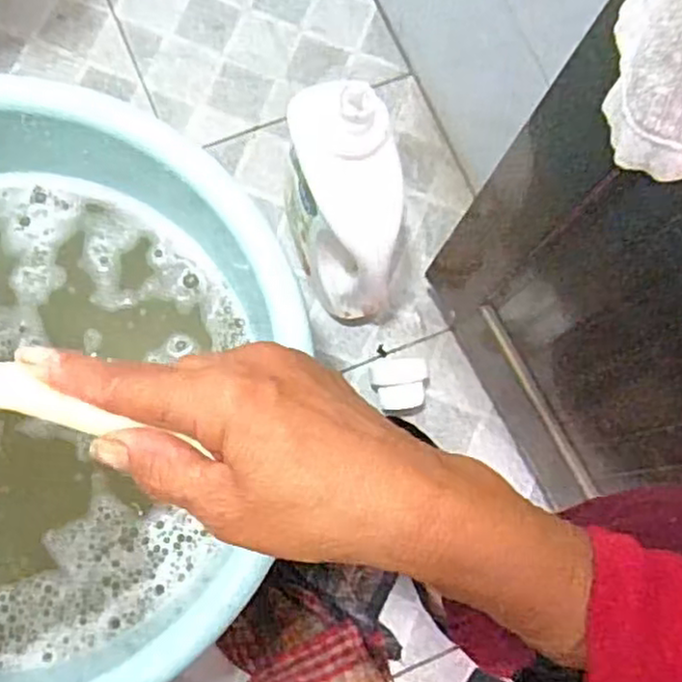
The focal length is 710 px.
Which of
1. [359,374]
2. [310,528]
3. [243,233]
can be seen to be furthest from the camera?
[359,374]

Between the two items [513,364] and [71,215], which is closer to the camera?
[71,215]

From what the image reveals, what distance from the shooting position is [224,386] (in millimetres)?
232

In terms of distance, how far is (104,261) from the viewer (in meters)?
0.556

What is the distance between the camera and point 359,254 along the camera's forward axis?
63.0 cm

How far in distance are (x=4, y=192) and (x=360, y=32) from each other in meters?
0.500

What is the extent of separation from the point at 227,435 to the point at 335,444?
0.036m

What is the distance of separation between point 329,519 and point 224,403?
2.00 inches

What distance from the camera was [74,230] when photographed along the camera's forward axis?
56.3 cm

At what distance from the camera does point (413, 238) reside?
80.8 cm

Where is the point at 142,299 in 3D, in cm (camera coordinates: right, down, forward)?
(-15.8, -3.3, 55.6)

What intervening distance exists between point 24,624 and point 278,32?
70.4cm

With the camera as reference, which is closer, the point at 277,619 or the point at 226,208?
the point at 226,208

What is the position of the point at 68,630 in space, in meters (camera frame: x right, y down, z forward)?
(-0.194, 0.206, 0.486)

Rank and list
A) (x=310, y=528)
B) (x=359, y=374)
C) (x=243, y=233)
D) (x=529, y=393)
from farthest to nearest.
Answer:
(x=359, y=374) → (x=529, y=393) → (x=243, y=233) → (x=310, y=528)

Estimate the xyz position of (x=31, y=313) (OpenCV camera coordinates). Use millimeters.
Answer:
(-242, -22, 541)

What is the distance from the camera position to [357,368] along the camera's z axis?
0.761 m

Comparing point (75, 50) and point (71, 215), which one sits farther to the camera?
point (75, 50)

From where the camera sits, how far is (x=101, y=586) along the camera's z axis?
0.497 meters

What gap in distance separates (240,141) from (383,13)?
24.3 cm

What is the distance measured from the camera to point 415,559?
0.727 feet

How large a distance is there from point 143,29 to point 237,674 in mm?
731

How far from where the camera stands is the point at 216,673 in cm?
67.9
